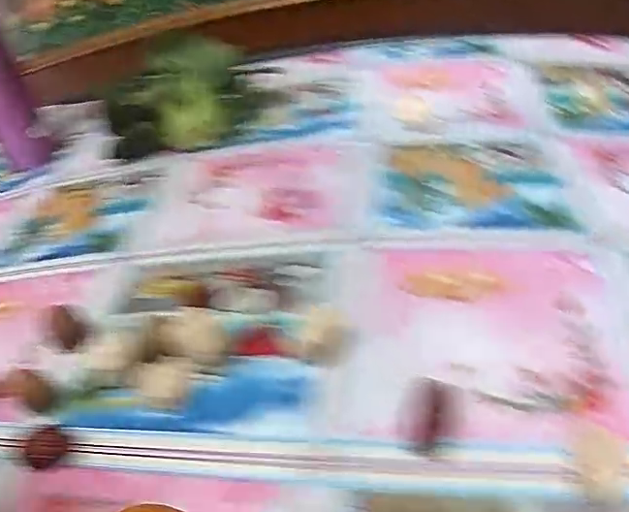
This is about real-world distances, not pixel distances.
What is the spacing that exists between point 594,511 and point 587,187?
23.7 centimetres

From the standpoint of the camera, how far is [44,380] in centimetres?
26.1

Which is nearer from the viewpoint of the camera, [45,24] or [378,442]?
[378,442]

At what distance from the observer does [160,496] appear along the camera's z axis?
21.1 centimetres

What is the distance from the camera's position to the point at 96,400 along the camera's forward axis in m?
0.264

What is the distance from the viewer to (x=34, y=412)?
0.843ft

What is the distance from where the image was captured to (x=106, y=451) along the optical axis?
0.235m

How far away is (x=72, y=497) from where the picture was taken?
21.5 cm

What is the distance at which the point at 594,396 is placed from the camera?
22.7cm

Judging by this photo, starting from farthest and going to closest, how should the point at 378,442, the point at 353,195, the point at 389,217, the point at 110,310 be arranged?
the point at 353,195, the point at 389,217, the point at 110,310, the point at 378,442

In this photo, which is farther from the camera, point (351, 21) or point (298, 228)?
point (351, 21)

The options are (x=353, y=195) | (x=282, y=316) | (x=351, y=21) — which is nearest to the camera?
(x=282, y=316)

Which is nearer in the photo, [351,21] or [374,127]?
[374,127]

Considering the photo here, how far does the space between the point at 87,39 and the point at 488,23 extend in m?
0.919

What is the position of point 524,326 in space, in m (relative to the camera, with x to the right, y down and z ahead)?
(0.099, 0.027, 0.266)

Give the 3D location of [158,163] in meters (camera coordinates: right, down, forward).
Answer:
(-0.128, -0.082, 0.496)

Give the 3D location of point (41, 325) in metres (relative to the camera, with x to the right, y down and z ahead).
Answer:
(-0.160, 0.037, 0.324)

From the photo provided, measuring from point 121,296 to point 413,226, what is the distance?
17.4 cm

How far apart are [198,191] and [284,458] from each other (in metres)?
0.255

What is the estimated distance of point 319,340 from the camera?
0.903 feet

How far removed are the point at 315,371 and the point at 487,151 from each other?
241 mm

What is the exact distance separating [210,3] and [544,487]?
1.322 metres

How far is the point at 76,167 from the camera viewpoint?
1.756 ft
